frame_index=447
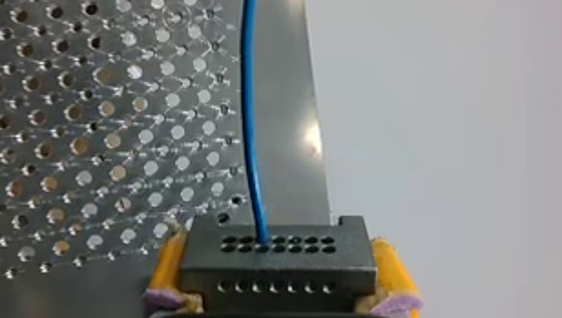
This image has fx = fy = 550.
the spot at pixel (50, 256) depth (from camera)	33.3 centimetres
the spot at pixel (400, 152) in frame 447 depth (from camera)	39.5 centimetres
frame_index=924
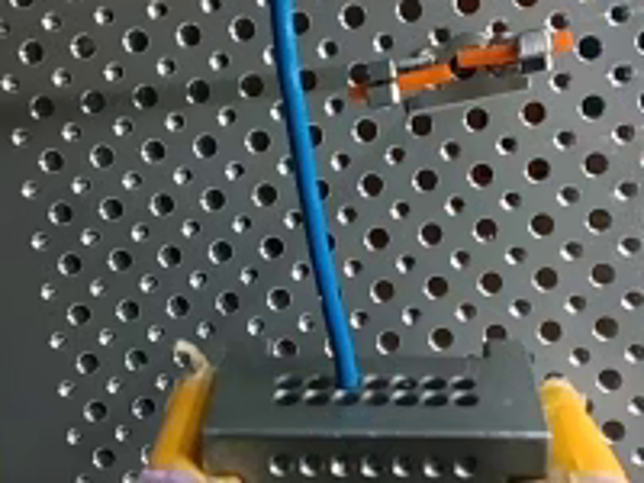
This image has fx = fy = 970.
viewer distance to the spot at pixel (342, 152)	35.3 centimetres
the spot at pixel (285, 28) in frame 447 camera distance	35.5 centimetres
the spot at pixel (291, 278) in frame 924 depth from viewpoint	36.6 centimetres
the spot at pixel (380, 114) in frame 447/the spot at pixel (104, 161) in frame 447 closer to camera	the spot at pixel (104, 161) in frame 447
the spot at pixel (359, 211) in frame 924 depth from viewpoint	35.6 centimetres
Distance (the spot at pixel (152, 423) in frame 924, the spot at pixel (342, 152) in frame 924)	13.3 centimetres
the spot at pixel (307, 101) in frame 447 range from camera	36.1 centimetres
